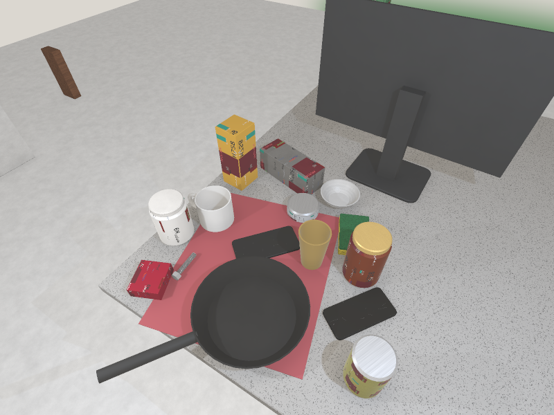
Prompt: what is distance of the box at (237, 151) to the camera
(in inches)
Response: From the viewpoint of this photo, the box at (237, 151) is 33.7 inches away.

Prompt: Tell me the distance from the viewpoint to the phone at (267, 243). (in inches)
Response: The phone at (267, 243) has a depth from the camera of 32.1 inches.

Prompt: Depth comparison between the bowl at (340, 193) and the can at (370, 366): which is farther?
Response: Of the pair the bowl at (340, 193) and the can at (370, 366), the one farther out is the bowl.

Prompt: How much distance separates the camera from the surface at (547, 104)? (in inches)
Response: Relative to the camera, the surface at (547, 104) sits at a depth of 26.4 inches.

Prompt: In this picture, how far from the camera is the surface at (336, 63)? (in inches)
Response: The camera sees the surface at (336, 63) at a depth of 34.4 inches.

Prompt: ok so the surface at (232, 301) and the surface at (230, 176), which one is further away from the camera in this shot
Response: In this photo, of the surface at (232, 301) and the surface at (230, 176), the more distant one is the surface at (230, 176).

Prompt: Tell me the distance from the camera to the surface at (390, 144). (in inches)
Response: The distance from the camera to the surface at (390, 144) is 35.5 inches.

